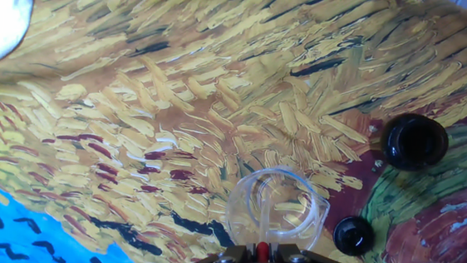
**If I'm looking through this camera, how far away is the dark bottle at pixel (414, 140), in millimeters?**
326 mm

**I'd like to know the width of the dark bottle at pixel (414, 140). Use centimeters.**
5.7 cm

